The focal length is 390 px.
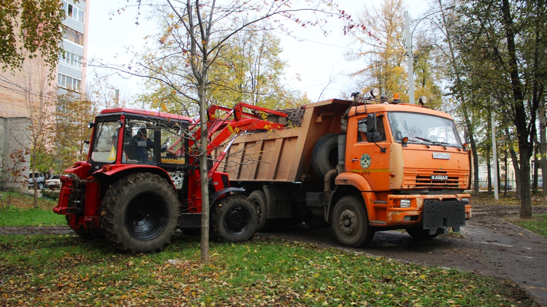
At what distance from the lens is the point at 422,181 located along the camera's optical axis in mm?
7875

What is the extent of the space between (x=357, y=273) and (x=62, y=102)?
1791cm

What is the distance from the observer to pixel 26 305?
14.8ft

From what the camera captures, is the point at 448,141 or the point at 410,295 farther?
the point at 448,141

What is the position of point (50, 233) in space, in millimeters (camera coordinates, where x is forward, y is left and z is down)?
(10078, 5696, 2037)

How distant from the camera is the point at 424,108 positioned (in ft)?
29.0

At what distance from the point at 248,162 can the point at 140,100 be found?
27.6 ft

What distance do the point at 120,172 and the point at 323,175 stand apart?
454 cm

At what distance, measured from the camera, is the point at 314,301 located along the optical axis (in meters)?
4.72

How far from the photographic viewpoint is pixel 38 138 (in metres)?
19.5

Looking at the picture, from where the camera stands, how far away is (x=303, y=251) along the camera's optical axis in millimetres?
7742

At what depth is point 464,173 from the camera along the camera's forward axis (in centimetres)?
852

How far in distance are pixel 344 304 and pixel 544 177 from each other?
24784mm

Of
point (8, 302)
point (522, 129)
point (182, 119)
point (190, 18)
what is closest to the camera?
point (8, 302)

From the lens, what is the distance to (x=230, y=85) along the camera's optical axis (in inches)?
386

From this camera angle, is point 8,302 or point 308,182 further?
point 308,182

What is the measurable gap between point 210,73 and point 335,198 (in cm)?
396

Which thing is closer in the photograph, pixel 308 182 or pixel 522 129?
pixel 308 182

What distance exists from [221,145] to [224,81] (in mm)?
1978

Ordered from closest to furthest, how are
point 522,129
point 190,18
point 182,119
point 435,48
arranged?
point 190,18, point 182,119, point 522,129, point 435,48

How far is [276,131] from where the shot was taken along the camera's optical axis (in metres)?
10.7

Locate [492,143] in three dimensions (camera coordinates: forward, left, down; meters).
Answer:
(27.03, -14.98, -0.72)

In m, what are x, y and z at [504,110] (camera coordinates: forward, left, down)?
(12.59, -7.37, -1.38)
